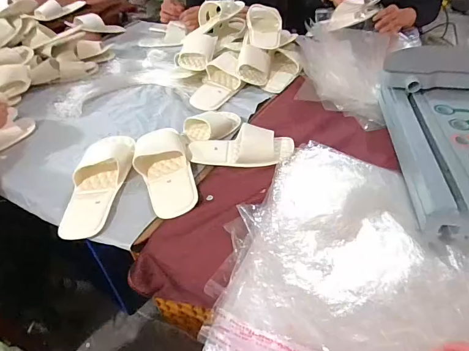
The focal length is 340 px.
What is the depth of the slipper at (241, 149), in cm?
74.2
